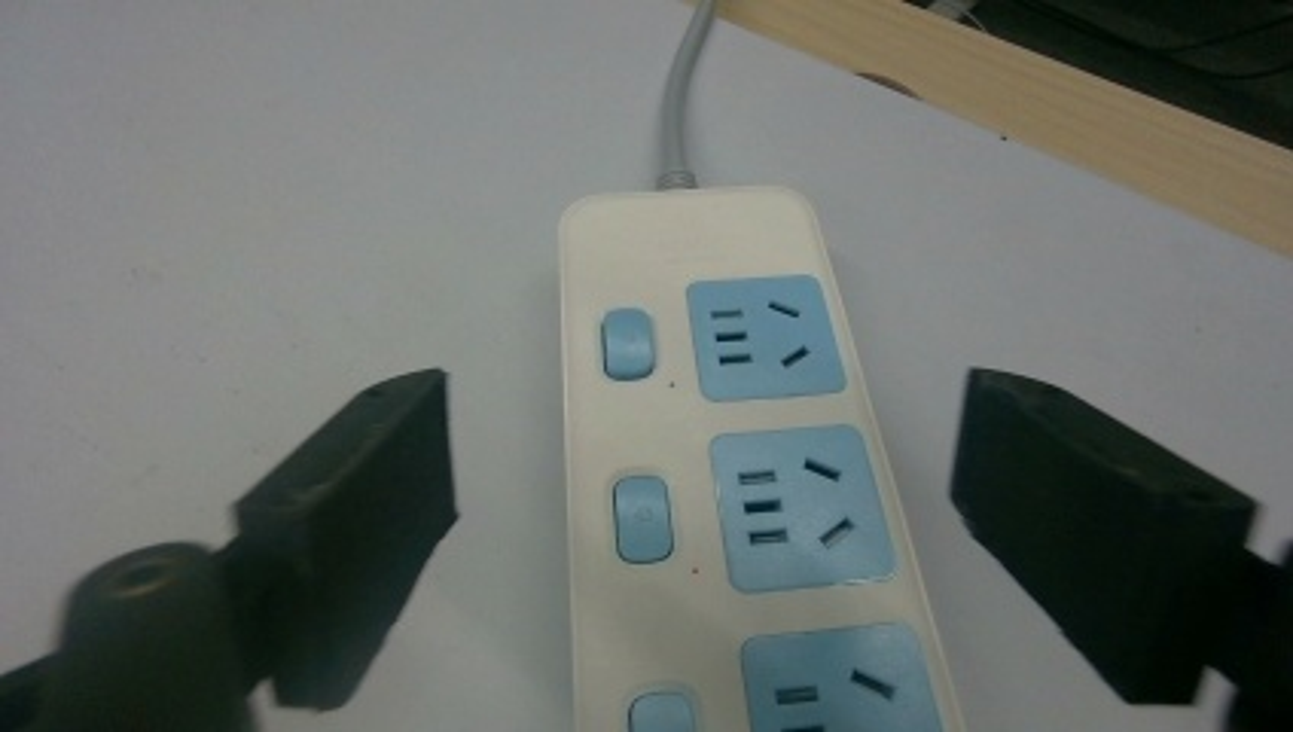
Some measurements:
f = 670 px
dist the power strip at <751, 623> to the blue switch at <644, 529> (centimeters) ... 3
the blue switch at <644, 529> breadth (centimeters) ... 1
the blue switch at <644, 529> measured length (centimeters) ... 2
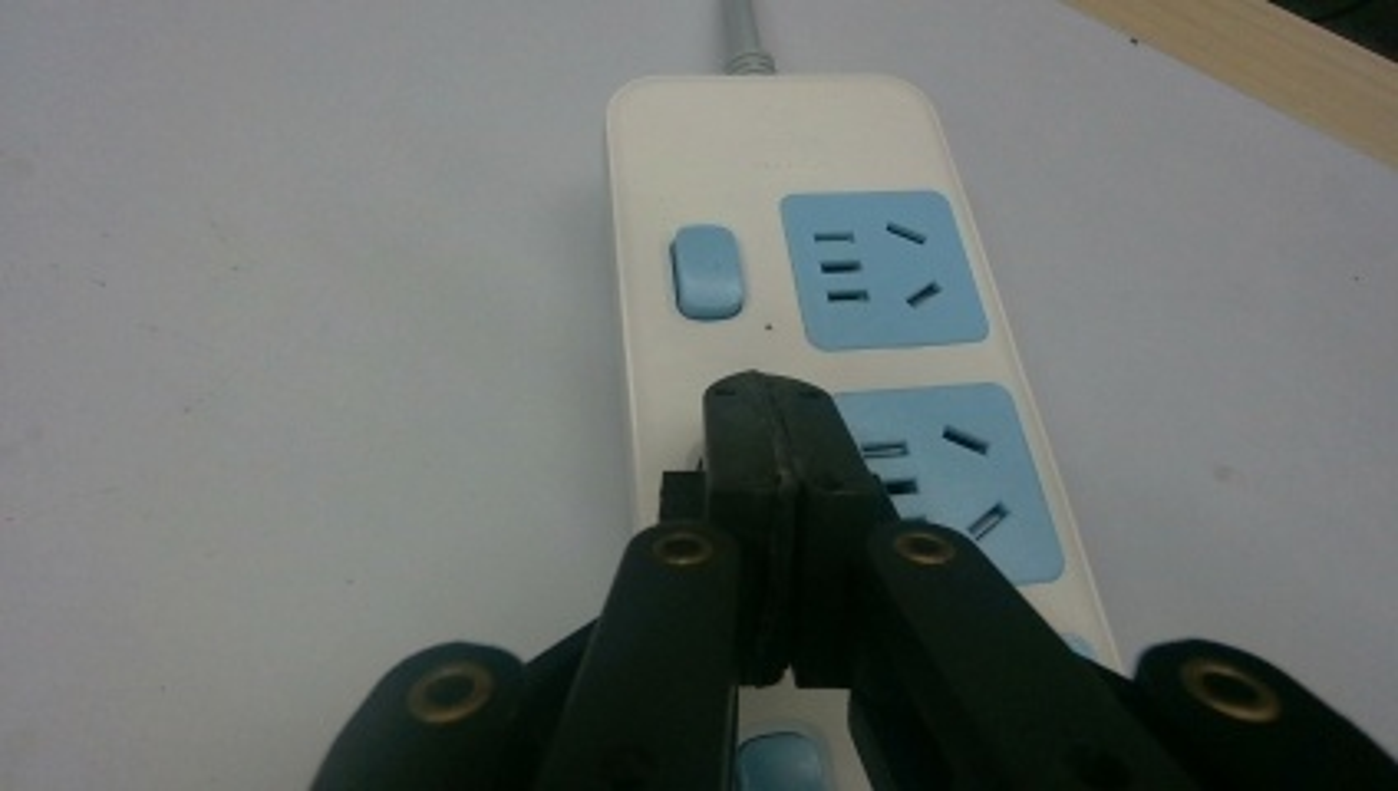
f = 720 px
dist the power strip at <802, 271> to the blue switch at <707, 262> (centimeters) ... 2
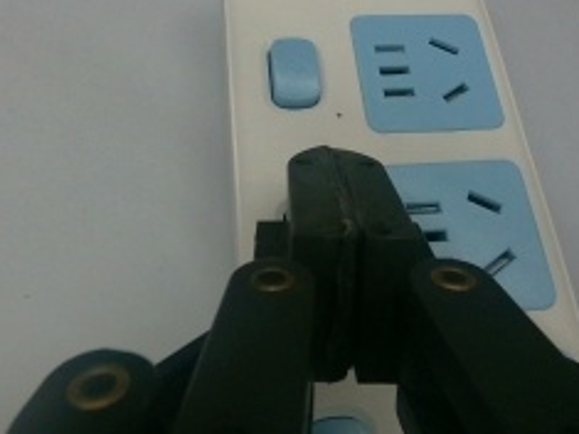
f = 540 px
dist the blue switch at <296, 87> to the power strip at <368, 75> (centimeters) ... 2
